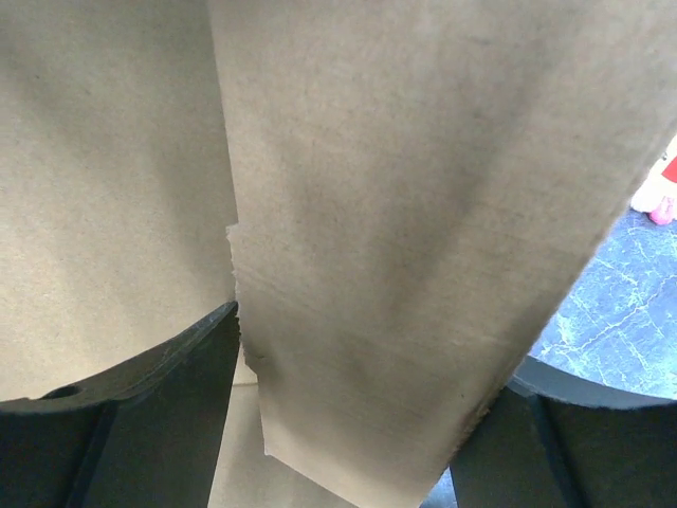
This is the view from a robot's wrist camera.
Q1. Straight-line distance, the spot at pixel (282, 256) to the spot at pixel (447, 432) (meters)?
A1. 0.06 m.

Q2. What is the distance between the camera and the spot at pixel (636, 474) (meters)?
A2. 0.05 m.

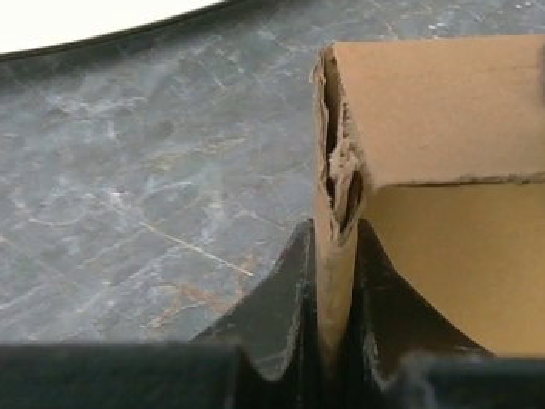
Q3. Straight-line distance, the spot at pixel (65, 59) to the spot at pixel (124, 114) (meters)?
A3. 0.06 m.

Q4. What is the distance between the camera and the spot at pixel (65, 59) (meters)?
A4. 0.35 m.

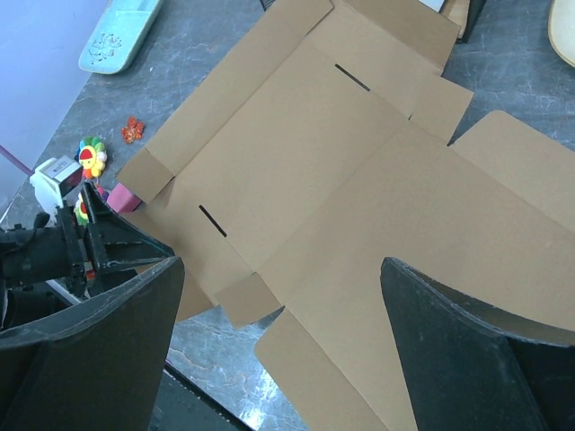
Q5. Straight-line distance, the spot at pixel (510, 409) to the spot at pixel (457, 238) (meters)?
A5. 0.32 m.

Q6. What is the distance between the camera and the spot at pixel (462, 374) (meters)?
A6. 0.08 m.

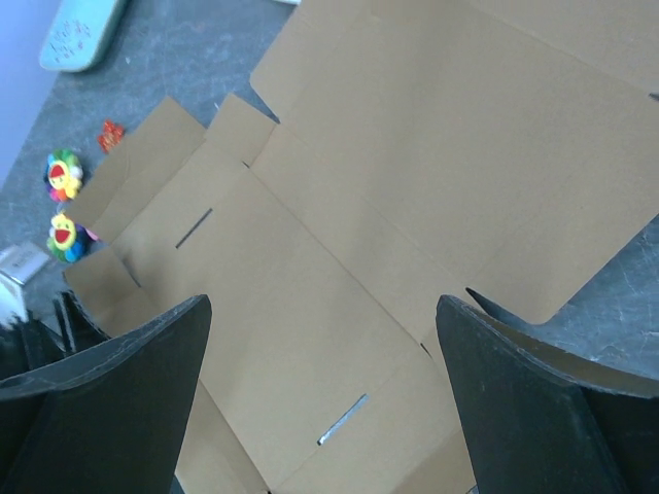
Q7. Straight-line distance, the spot at pixel (159, 43) to the spot at pixel (400, 356) (meters)?
A7. 0.53 m.

Q8. What is the distance between the camera and the spot at pixel (159, 43) (meters)?
A8. 0.56 m.

